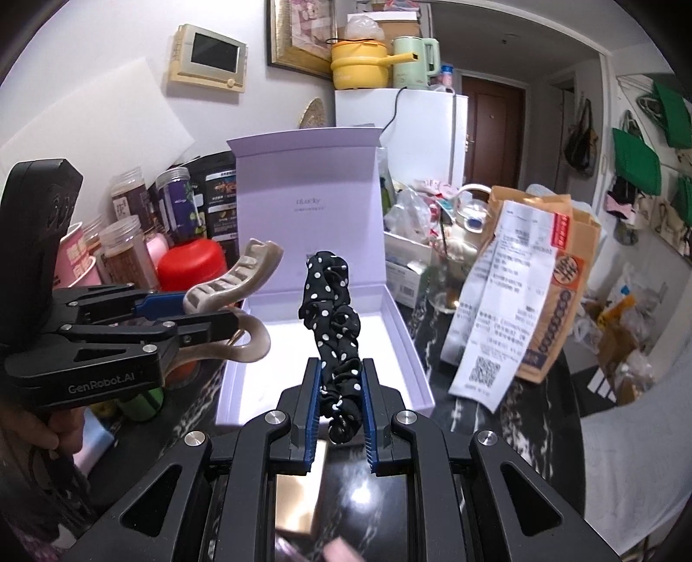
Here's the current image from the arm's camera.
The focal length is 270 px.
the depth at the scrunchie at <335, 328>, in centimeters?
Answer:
Seen from the camera, the scrunchie at <335, 328> lies at a depth of 12.7cm.
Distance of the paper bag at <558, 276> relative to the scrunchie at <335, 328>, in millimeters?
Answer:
The distance from the scrunchie at <335, 328> to the paper bag at <558, 276> is 274mm.
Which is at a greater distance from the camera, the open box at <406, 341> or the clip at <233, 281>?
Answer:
Given the open box at <406, 341> and the clip at <233, 281>, the farther one from the lens is the open box.
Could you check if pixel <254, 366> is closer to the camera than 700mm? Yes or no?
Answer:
yes
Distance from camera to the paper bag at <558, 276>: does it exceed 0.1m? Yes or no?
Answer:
yes
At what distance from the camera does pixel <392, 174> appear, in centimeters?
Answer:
The camera sees pixel <392, 174> at a depth of 93.8cm.
